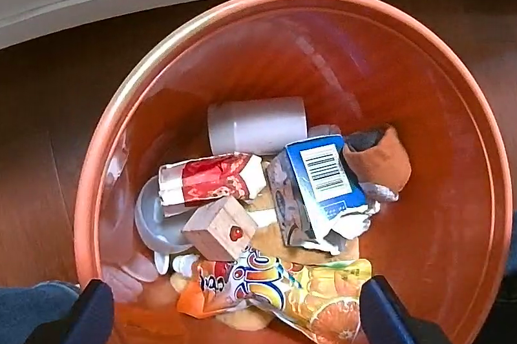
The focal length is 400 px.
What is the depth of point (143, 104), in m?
0.172
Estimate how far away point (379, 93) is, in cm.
26.3
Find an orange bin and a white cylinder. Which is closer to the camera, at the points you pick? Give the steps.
Orange bin: at (359, 61), depth ≈ 24.3 cm
White cylinder: at (262, 128), depth ≈ 30.6 cm
Comparison: 24.3 < 30.6
Answer: orange bin
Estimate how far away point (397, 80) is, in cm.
23.9
